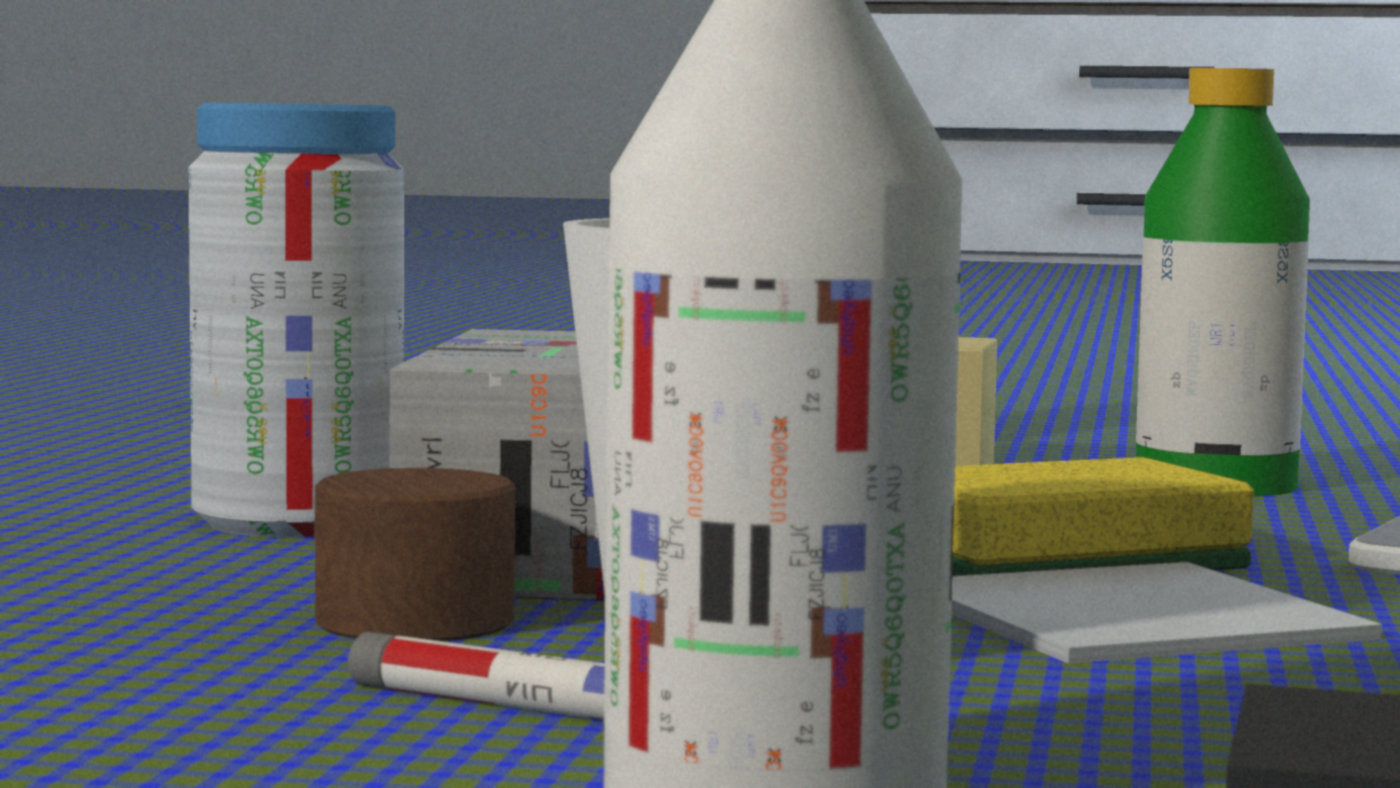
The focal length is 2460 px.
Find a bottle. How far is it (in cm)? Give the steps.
Pixel: (1225, 292)
Edge pixels: (1142, 277), (1306, 284)
Span in the image = sqrt((1306 - 1142)^2 + (284 - 277)^2) = 164 px
Actual span ≈ 5.8 cm
Depth = focal length * actual span / span in the image = 2460 * 5.8 / 164 = 87.0 cm
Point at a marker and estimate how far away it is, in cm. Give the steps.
Pixel: (479, 674)
Edge pixels: (474, 701), (481, 647)
Span in the image = sqrt((481 - 474)^2 + (701 - 647)^2) = 54 px
Actual span ≈ 1.2 cm
Depth = focal length * actual span / span in the image = 2460 * 1.2 / 54 = 54.7 cm
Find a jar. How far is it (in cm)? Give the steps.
Pixel: (291, 306)
Edge pixels: (296, 104), (296, 537)
Span in the image = 537 - 104 = 433 px
Actual span ≈ 13.3 cm
Depth = focal length * actual span / span in the image = 2460 * 13.3 / 433 = 75.6 cm
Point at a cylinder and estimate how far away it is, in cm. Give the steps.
Pixel: (414, 553)
Edge pixels: (315, 555), (514, 555)
Span in the image = 514 - 315 = 199 px
Actual span ≈ 5.0 cm
Depth = focal length * actual span / span in the image = 2460 * 5.0 / 199 = 61.8 cm
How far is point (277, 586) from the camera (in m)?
0.687
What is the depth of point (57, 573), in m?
0.702
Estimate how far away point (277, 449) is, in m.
0.756
